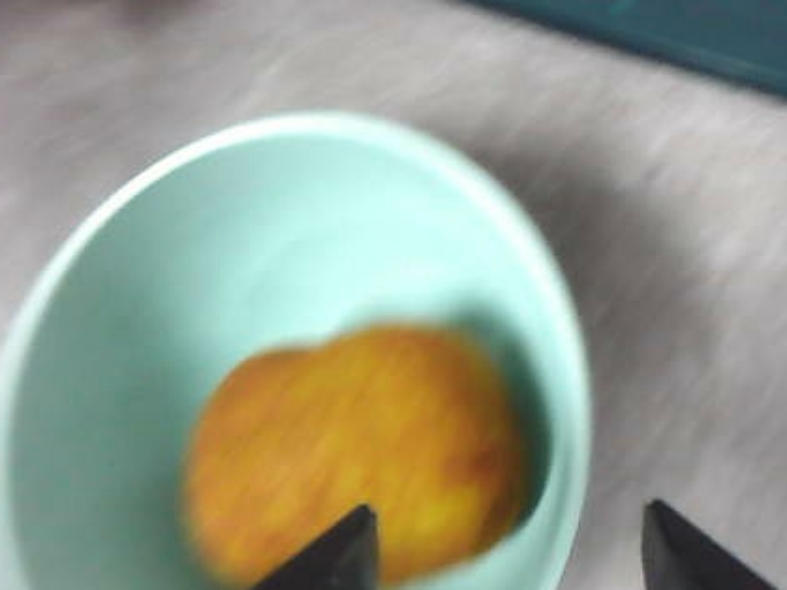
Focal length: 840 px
* **which closer to hand, the bowl @ (134,312) or the yellow-brown fruit @ (348,453):** The yellow-brown fruit.
